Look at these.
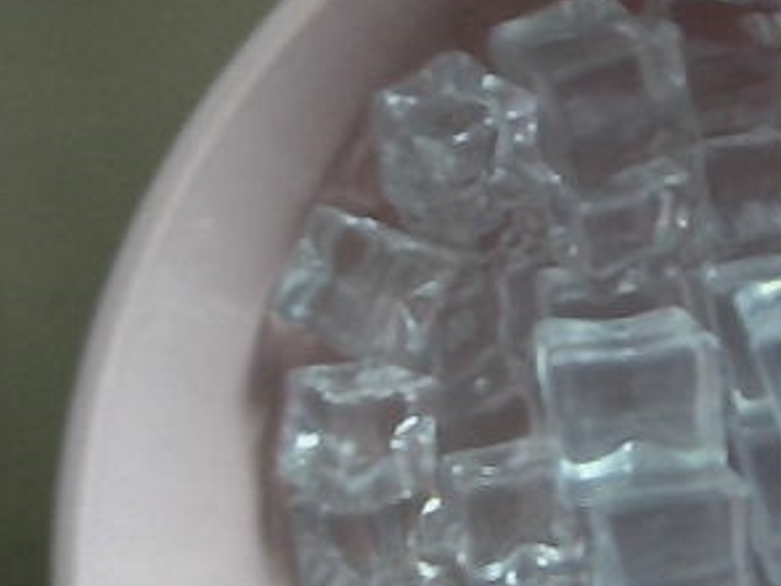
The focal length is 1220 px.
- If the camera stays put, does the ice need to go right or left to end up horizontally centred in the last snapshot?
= left
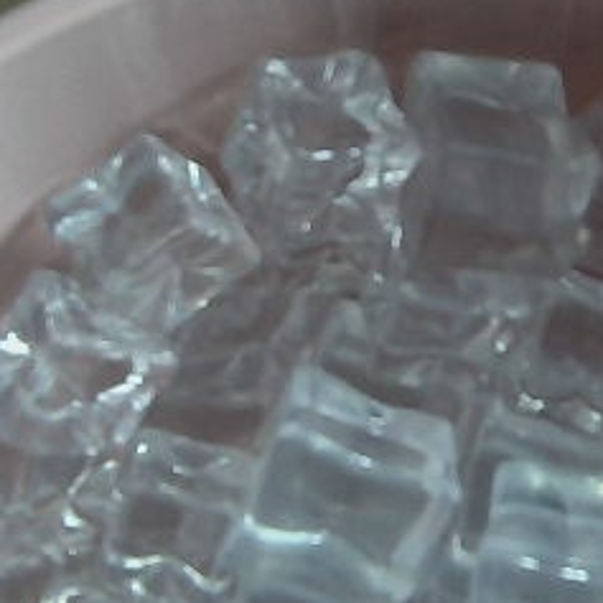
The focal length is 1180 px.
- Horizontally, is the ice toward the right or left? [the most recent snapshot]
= left
